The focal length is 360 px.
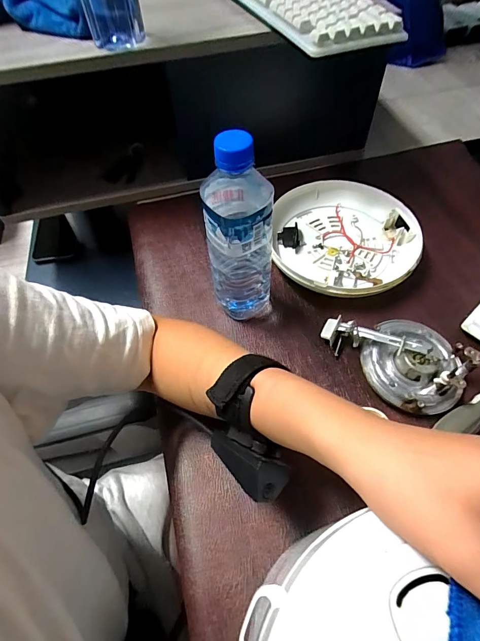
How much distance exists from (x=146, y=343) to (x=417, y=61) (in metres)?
0.95

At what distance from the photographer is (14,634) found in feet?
0.61

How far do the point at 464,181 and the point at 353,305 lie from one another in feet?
1.17

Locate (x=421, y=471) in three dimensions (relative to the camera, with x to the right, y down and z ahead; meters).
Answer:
(0.083, 0.069, 0.164)

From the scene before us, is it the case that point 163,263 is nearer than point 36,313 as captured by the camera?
No

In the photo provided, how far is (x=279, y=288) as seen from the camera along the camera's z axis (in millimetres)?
473

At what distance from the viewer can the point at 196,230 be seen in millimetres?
541

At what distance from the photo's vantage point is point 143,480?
1.807 ft

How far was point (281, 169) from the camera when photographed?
60.9 cm

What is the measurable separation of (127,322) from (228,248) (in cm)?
12.0

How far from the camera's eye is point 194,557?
0.32 metres

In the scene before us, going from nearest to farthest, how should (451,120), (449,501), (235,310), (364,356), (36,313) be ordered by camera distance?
(449,501)
(36,313)
(364,356)
(235,310)
(451,120)

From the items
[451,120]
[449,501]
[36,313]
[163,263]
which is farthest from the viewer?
[451,120]

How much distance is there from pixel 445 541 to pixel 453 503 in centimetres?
1.5

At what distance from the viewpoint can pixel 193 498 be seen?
0.34 m

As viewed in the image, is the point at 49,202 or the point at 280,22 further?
the point at 49,202

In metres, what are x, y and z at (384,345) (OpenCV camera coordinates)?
(0.164, 0.028, 0.407)

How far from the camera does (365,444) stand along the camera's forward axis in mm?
184

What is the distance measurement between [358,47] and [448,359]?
0.36 metres

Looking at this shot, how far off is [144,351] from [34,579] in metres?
0.17

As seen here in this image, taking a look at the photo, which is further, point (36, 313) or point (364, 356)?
point (364, 356)

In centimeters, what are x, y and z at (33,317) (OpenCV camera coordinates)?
(-14.3, -0.2, 24.8)

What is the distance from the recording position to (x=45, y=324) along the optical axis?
0.827 ft
